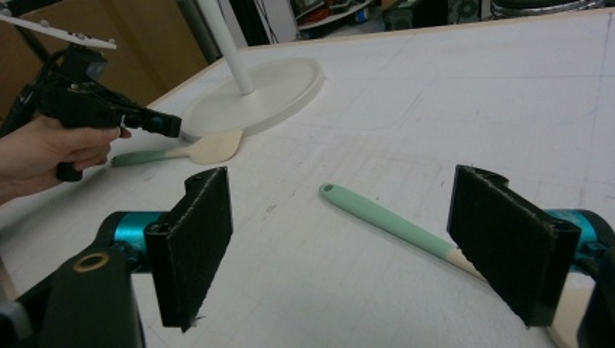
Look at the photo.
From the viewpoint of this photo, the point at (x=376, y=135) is 280 mm away.
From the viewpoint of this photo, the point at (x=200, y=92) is 548 mm away.
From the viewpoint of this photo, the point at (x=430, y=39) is 404 mm away.
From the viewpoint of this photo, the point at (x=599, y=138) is 200 mm away.
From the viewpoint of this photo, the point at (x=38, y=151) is 316 mm away.
